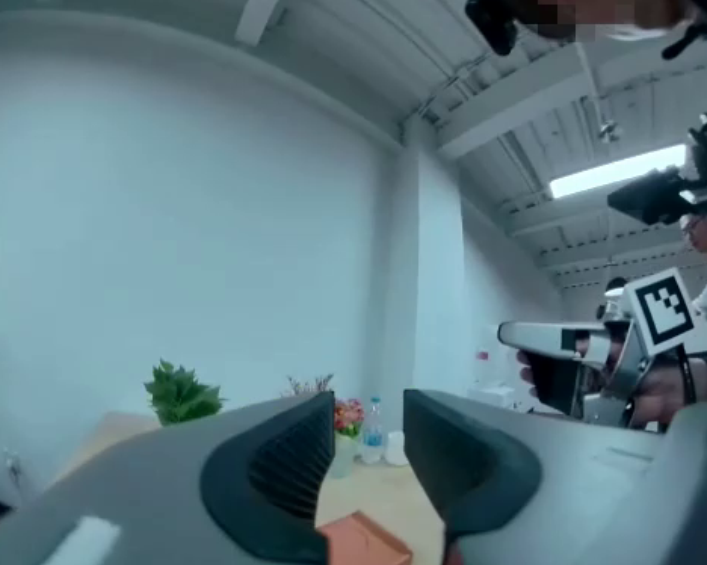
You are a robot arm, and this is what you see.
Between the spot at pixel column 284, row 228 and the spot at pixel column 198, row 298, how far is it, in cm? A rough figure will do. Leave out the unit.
52
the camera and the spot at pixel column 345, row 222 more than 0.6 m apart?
yes
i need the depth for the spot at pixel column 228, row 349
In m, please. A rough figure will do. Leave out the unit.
0.92
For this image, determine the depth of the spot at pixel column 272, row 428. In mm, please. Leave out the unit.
73
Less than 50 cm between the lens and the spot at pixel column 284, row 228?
no
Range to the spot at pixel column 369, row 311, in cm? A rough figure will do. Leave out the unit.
135
